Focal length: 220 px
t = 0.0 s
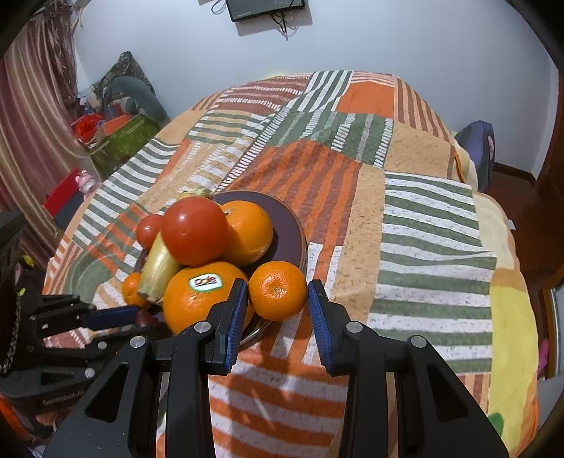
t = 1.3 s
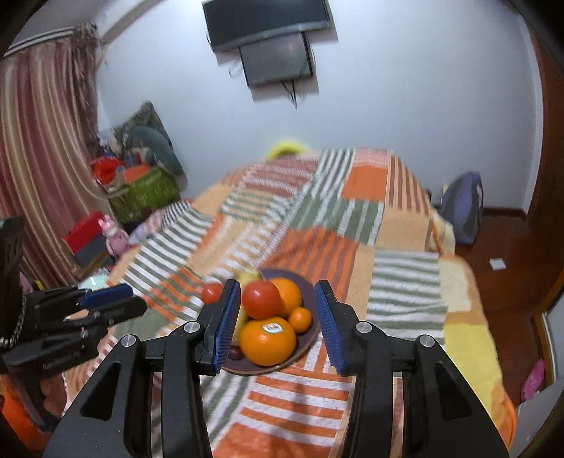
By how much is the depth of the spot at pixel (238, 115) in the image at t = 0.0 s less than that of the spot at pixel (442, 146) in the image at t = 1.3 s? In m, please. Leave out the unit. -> 0.59
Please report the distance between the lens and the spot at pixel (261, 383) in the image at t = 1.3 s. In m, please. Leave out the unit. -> 0.22
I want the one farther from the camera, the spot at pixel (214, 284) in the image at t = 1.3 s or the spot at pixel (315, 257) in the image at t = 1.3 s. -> spot at pixel (315, 257) in the image at t = 1.3 s
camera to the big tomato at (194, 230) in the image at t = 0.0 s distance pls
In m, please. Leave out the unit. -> 0.13
